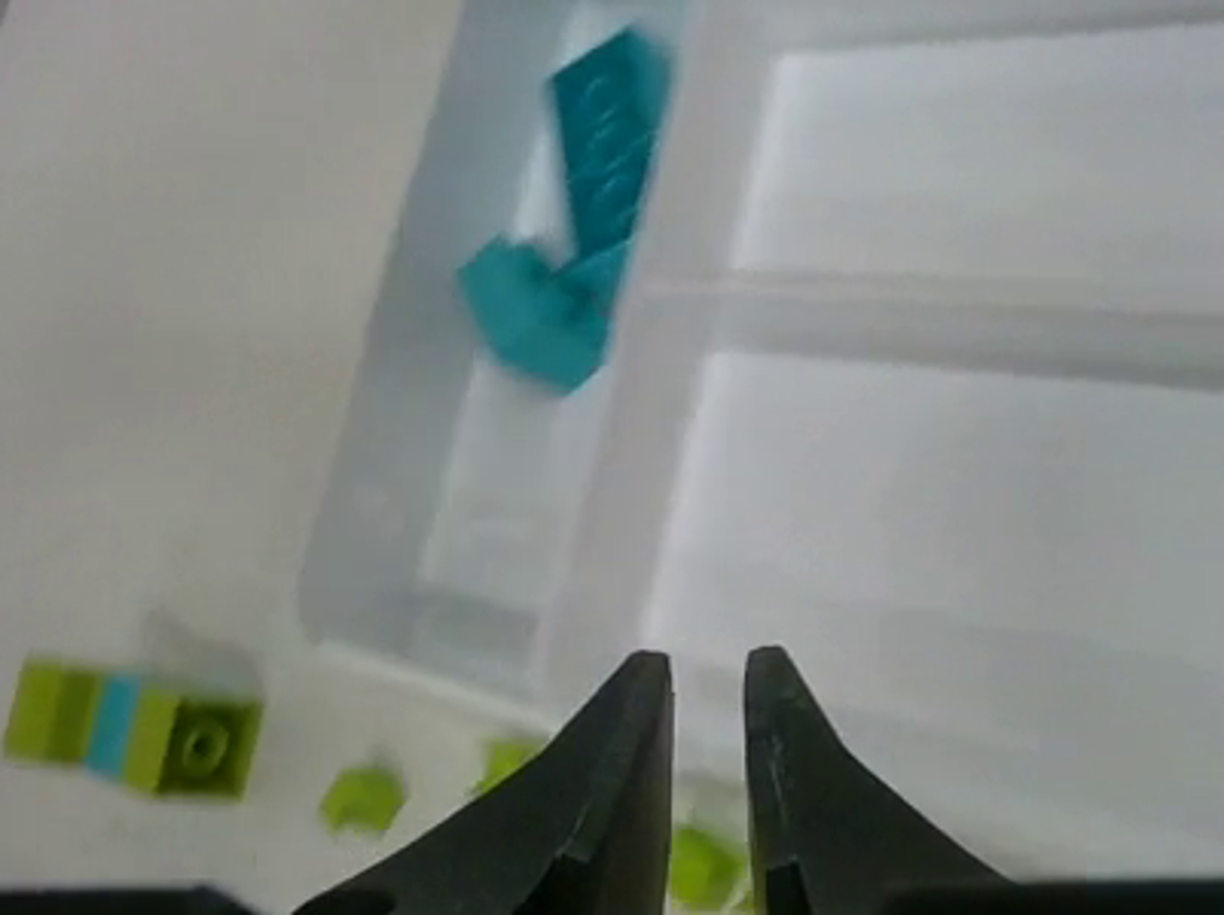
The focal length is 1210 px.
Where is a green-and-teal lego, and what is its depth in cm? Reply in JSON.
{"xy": [166, 739], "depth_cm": 35.1}
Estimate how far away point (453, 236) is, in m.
0.339
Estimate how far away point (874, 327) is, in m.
0.283
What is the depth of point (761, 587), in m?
0.286
